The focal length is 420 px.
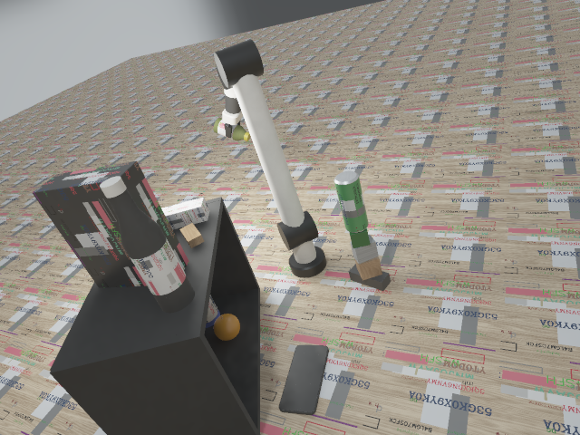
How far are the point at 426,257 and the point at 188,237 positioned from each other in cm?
59.1

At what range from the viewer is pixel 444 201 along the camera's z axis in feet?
4.01

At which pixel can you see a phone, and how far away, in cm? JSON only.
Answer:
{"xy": [304, 380], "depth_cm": 84.3}

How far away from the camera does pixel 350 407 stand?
778mm

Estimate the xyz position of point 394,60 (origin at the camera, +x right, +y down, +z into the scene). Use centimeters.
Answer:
(63.0, -94.6, 250.9)

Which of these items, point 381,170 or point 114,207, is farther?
point 381,170

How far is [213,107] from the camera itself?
8.962ft

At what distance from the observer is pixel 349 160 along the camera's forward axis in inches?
62.77

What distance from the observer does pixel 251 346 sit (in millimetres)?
945

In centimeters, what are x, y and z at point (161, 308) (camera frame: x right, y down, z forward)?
(-20.9, 14.9, 68.1)

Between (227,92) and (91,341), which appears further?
(227,92)

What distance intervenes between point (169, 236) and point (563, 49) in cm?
207.2

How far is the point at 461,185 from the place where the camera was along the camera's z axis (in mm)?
1265

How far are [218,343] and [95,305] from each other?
1.068 feet

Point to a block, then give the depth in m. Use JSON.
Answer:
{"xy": [372, 282], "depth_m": 1.003}

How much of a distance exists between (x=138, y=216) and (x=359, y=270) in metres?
0.57

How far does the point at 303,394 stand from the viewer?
32.16 inches

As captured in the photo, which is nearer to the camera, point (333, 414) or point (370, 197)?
point (333, 414)

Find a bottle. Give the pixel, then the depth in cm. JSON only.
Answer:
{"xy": [236, 130], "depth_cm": 141.0}

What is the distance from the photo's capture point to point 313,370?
0.86 metres
